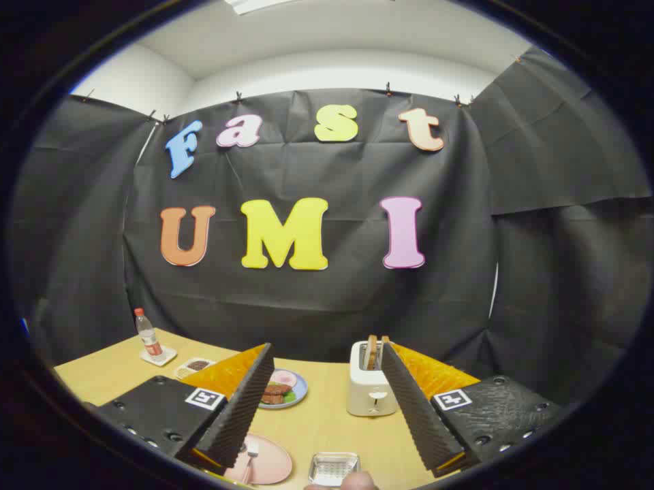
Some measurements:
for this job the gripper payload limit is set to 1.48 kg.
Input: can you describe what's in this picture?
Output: a fisheye view past two black and orange gripper fingers shows a light wood table with food and tableware on it, in front of black curtains with colorful letters.
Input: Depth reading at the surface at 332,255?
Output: In this image, the depth of the surface at 332,255 is roughly 814 mm.
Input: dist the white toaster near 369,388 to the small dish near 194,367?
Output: A straight line from the white toaster near 369,388 to the small dish near 194,367 would be 550 mm long.
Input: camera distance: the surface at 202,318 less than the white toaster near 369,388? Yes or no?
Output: no
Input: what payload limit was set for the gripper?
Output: 1.48 kg
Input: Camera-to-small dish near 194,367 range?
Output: Seen from the camera, the small dish near 194,367 lies at a depth of 495 mm.
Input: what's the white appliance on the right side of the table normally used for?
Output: toasting bread
